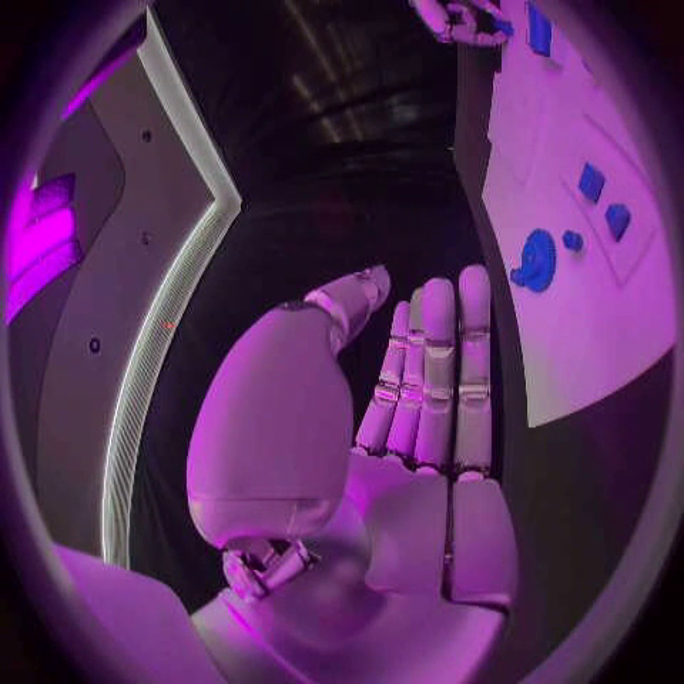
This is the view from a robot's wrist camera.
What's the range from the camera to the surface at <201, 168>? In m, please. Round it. 1.4
